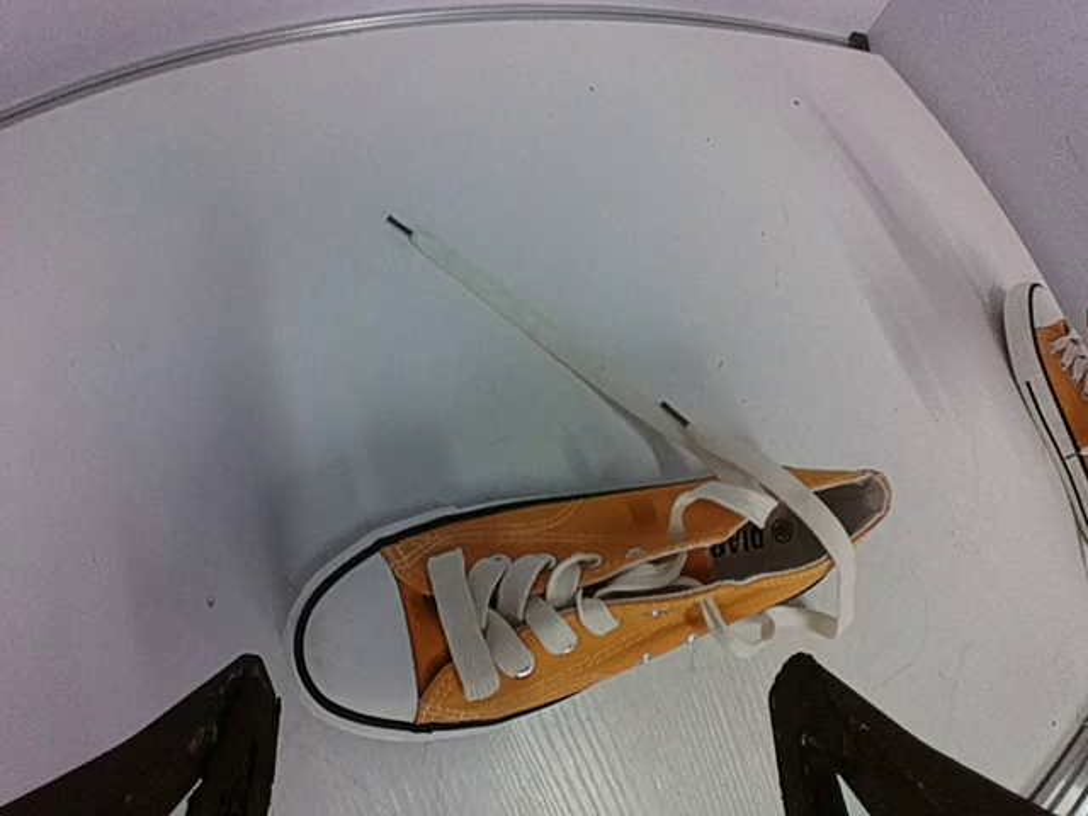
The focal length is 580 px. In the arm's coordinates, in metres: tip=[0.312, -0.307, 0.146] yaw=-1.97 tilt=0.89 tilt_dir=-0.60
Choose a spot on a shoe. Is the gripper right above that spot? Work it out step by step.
Shoe: pixel (466, 619)
Spot straight below the gripper: (465, 667)
Error right in the image ≈ 0.001 m
Error up in the image ≈ 0.017 m
Image right, in the arm's axes = (cos(yaw), sin(yaw)) = (cos(-1.97), sin(-1.97)) = (-0.389, -0.921)
Image up, in the arm's axes = (-sin(yaw), cos(yaw)) = (0.921, -0.389)
Move = error right × image right + error up × image up = 0.001 × (-0.389, -0.921) + 0.017 × (0.921, -0.389) = (0.015, -0.008) m
Target = tip + move = (0.312, -0.307) + (0.015, -0.008) = (0.327, -0.315) m
Length of the move = √(0.015² + (-0.008)²) = 0.017 m
Lined up (within 0.02 m)? 0.017 < 0.02, so yes
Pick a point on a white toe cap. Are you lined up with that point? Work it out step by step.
White toe cap: pixel (352, 650)
Spot straight below the gripper: (465, 667)
Error right in the image ≈ -0.040 m
Error up in the image ≈ 0.003 m
Image right, in the arm's axes = (cos(yaw), sin(yaw)) = (cos(-1.97), sin(-1.97)) = (-0.389, -0.921)
Image up, in the arm's axes = (-sin(yaw), cos(yaw)) = (0.921, -0.389)
Move = error right × image right + error up × image up = -0.040 × (-0.389, -0.921) + 0.003 × (0.921, -0.389) = (0.018, 0.036) m
Target = tip + move = (0.312, -0.307) + (0.018, 0.036) = (0.330, -0.271) m
Length of the move = √(0.018² + 0.036²) = 0.040 m
Lined up (within 0.02 m)? 0.040 ≥ 0.02, so no
